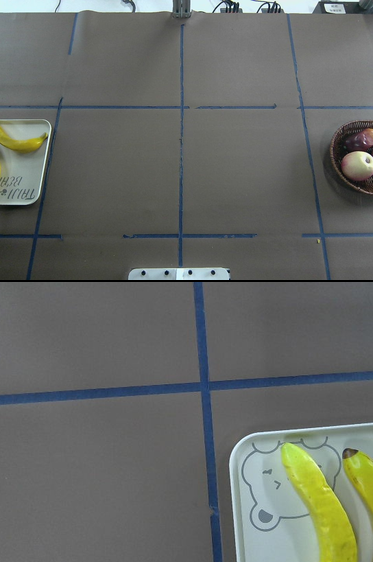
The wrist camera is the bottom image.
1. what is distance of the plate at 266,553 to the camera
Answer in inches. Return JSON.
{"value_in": 13.6}
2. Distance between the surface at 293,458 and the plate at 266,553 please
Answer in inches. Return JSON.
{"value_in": 4.4}
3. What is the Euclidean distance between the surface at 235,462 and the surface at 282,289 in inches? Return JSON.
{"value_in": 7.7}
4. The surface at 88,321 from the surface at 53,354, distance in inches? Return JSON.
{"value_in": 2.0}
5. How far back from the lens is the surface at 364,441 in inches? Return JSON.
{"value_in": 13.9}
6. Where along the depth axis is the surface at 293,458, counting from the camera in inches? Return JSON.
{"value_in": 12.6}
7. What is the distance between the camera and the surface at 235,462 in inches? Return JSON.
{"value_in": 13.4}
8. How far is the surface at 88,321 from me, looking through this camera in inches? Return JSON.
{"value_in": 13.3}
